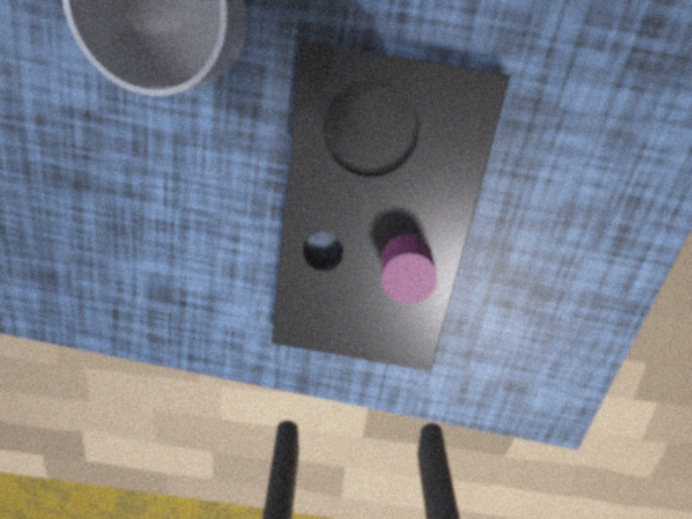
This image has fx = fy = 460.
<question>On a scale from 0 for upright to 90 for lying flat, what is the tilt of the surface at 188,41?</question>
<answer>Roughly 90 deg.</answer>
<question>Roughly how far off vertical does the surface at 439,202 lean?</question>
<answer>Roughly 90 deg.</answer>
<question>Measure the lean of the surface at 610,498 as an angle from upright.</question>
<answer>Roughly 90 deg.</answer>
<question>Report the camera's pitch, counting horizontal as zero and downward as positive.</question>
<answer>Roughly 67 deg.</answer>
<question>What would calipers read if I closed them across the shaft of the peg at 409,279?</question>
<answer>Roughly 2 cm.</answer>
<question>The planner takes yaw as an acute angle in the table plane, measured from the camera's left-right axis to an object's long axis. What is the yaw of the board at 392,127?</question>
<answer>Roughly 82 deg.</answer>
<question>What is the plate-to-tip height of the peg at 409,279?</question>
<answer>Roughly 2 cm.</answer>
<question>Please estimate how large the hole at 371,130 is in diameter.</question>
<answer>Roughly 4 cm.</answer>
